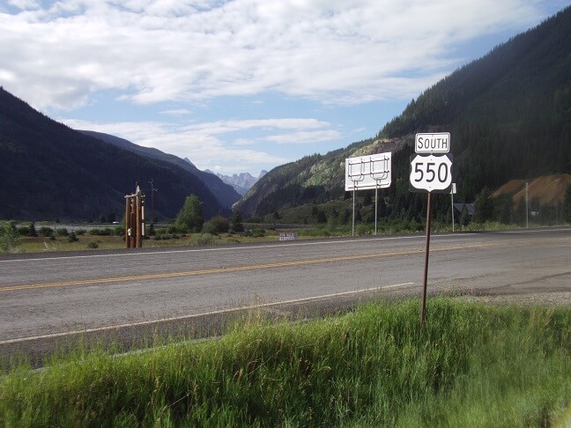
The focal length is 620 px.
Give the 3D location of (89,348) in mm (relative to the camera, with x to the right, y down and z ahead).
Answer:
(-2101, 1440, 6664)

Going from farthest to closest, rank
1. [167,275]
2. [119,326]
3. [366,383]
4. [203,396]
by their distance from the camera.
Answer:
[167,275] > [119,326] > [366,383] > [203,396]

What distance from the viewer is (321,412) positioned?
591 cm

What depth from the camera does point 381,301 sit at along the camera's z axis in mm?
8906

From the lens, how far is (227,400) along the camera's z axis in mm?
5551

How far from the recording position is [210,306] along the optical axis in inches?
370

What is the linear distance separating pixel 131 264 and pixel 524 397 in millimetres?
10233

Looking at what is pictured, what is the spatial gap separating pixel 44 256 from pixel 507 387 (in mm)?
12652

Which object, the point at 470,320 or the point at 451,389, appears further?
the point at 470,320

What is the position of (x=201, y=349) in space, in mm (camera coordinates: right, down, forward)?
(-834, 1340, 6160)

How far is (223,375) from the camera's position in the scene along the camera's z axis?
579 centimetres

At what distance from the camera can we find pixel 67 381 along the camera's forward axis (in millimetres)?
5152

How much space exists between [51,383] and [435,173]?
5.33 metres

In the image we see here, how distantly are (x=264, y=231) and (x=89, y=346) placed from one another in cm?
6246

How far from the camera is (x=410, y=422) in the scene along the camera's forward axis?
5.62m

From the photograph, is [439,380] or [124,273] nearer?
[439,380]

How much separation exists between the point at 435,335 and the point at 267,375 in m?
2.77

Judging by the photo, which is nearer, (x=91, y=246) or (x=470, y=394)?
(x=470, y=394)

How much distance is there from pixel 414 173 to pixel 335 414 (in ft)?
12.2

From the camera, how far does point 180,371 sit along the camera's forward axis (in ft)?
18.5

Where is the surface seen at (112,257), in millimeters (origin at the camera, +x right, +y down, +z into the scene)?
(-4433, 1117, 15922)

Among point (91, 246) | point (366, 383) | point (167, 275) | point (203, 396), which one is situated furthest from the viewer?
point (91, 246)

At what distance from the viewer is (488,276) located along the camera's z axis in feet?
44.5
